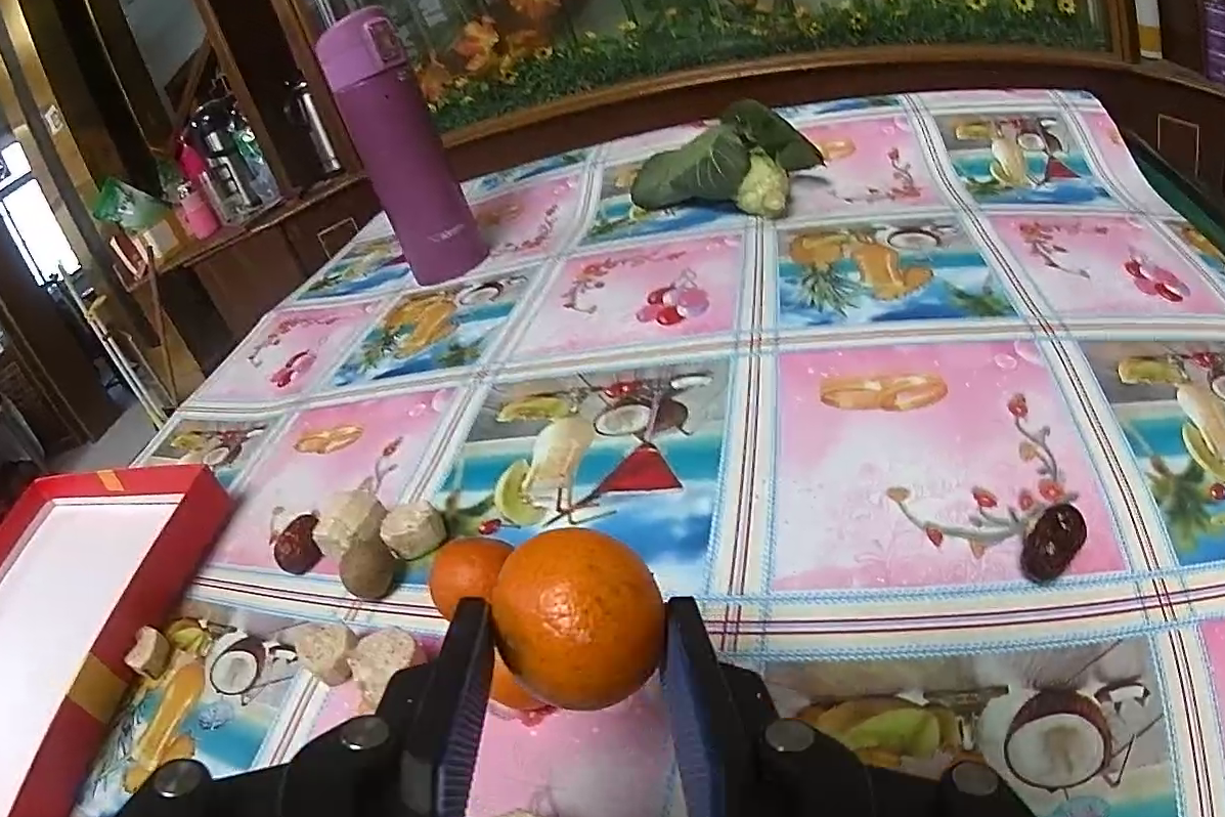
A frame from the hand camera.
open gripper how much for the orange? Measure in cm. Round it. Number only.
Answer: 3
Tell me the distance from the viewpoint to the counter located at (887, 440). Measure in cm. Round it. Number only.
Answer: 22
